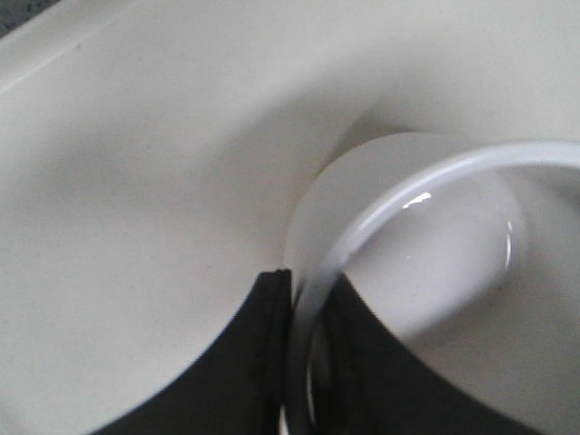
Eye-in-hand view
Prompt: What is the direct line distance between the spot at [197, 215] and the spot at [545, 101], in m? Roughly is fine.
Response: ~0.14 m.

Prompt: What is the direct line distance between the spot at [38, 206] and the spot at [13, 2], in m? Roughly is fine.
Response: ~0.07 m.

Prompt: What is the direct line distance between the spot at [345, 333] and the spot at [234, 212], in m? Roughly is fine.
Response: ~0.10 m.

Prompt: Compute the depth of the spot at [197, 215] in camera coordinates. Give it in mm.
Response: ~183 mm.

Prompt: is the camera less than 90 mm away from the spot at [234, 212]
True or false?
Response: False.

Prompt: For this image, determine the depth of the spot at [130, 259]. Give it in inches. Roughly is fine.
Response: ~7 in.

